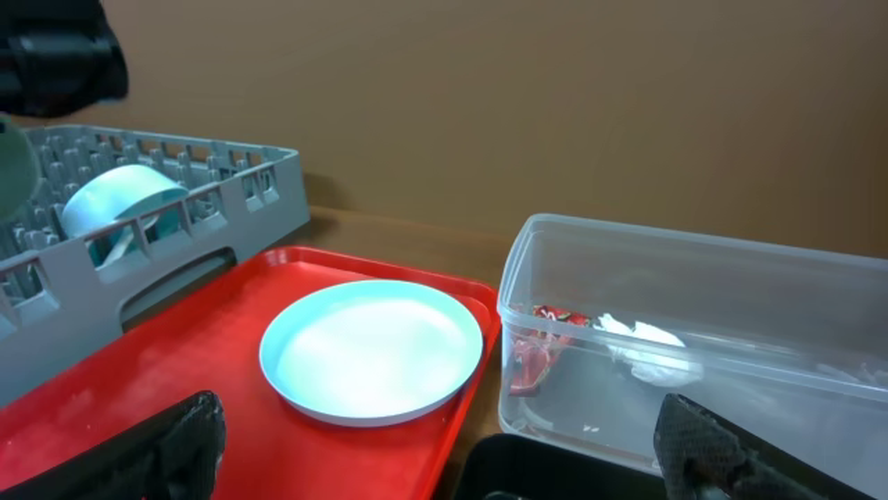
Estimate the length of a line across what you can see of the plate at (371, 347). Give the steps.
Physical size: about 18.1 cm
Edge pixels: (260, 353), (480, 353)
Size in the image = 480 - 260 = 220 px
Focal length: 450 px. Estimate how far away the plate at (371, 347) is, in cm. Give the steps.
Distance = focal length * physical size / size in the image = 450 * 18.1 / 220 = 37.0 cm
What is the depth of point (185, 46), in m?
0.680
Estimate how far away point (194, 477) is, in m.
0.084
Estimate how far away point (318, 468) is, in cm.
28.8
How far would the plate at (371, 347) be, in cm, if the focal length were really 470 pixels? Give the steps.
Distance = focal length * physical size / size in the image = 470 * 18.1 / 220 = 38.7 cm
